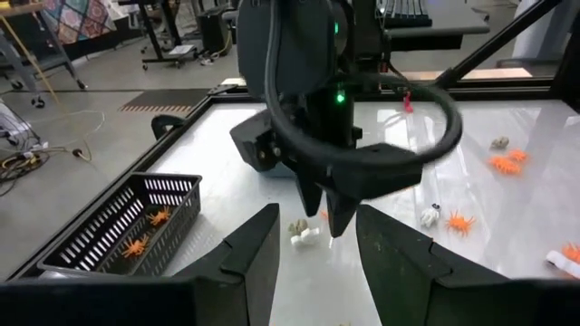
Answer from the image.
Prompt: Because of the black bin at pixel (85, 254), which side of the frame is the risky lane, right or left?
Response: Left.

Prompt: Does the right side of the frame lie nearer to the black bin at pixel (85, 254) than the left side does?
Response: No.

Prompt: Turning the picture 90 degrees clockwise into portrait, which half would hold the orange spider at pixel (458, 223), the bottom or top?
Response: Bottom.

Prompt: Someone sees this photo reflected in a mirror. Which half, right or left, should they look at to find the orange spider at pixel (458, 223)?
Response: Left.

